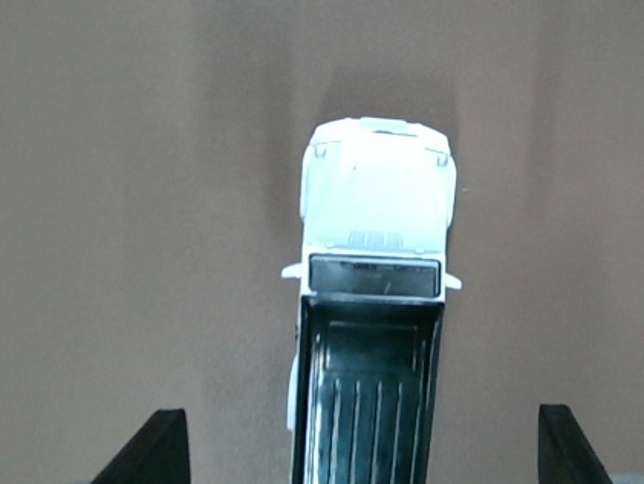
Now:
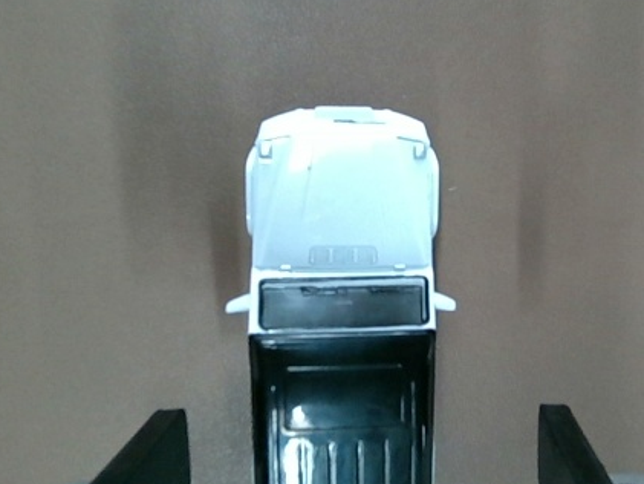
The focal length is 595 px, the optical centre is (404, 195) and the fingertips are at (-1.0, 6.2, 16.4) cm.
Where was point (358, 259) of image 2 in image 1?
[387, 243]
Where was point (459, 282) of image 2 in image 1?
[465, 266]
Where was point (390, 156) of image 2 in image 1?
[418, 163]
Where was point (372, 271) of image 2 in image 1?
[397, 253]
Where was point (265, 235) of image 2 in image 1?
[315, 218]
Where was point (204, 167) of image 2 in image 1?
[268, 160]
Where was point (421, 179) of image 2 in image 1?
[441, 182]
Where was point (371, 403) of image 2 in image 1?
[390, 354]
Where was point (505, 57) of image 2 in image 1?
[518, 84]
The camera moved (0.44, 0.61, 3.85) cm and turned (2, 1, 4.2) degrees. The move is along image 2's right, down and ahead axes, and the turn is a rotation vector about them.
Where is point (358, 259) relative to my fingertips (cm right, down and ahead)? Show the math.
Same point in image 1: (387, 243)
Lens distortion: small
Corrected for the turn = (387, 243) rotated by (-2, -1, -4.2) degrees = (381, 265)
Parallax in x = 381 - 358 = 23 px
Pixels from centre = 381 - 404 = -23 px
Depth = (focal length × move right - pixels from centre × move ahead) / parallax = (595 × 0.44 - (-23) × 3.85) / 23 = (261.8 - (-88.55)) / 23 = 350.35 / 23 = 15.2 cm
Right of the camera = (x - centre x) × depth / focal length = (358 - 404) × 15.2 / 595 = -1.2 cm
Down from the camera = (y - centre y) × depth / focal length = (259 - 195) × 15.2 / 595 = 1.6 cm
From the fingertips = (right, down, depth) - fingertips = (-1.2, 1.6, 15.2) - (-1.0, 6.2, 16.4) = (-0.2, -4.6, -1.2) cm
Between the fingers? no
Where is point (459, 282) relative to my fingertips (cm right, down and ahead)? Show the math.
Same point in image 1: (465, 266)
Lens distortion: small
Corrected for the turn = (465, 266) rotated by (-2, -1, -4.2) degrees = (461, 283)
Parallax in x = 461 - 459 = 2 px, too small to triangulate
Depth ≈ 18.7 cm
Right of the camera = (x - centre x) × depth / focal length = (459 - 404) × 18.7 / 595 = 1.7 cm
Down from the camera = (y - centre y) × depth / focal length = (282 - 195) × 18.7 / 595 = 2.7 cm
From the fingertips = (right, down, depth) - fingertips = (1.7, 2.7, 18.7) - (-1.0, 6.2, 16.4) = (2.7, -3.5, 2.3) cm
Between the fingers? no
